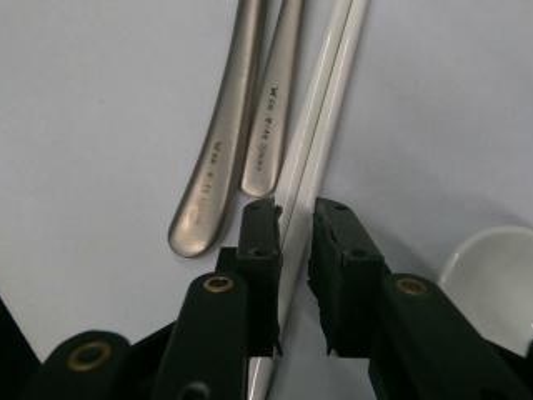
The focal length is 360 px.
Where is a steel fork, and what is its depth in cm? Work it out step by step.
Position in the image: (272, 117)
Opposite edges: (259, 94), (289, 100)
Size in pixels = sqrt((289 - 259)^2 + (100 - 94)^2) = 31 px
Real size: about 1.1 cm
Depth = focal length * real size / size in pixels = 360 * 1.1 / 31 = 12.8 cm
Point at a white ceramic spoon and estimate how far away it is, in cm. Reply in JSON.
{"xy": [523, 284], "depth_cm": 10.6}
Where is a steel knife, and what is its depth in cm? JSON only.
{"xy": [227, 140], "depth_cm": 12.5}
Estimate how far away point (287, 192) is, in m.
0.12
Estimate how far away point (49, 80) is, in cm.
14.5
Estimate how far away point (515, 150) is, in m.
0.11
